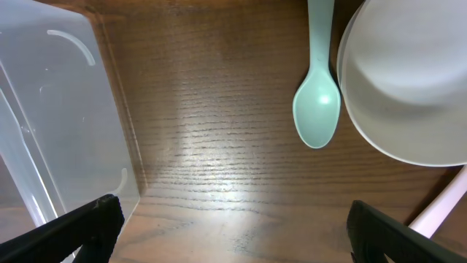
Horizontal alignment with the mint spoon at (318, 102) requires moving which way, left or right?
Right.
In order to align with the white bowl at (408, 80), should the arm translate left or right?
Right.
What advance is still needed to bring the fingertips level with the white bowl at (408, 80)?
Around 9.3 centimeters.
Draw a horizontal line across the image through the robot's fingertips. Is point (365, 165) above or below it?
Above.
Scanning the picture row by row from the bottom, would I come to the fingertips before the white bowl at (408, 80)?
Yes.
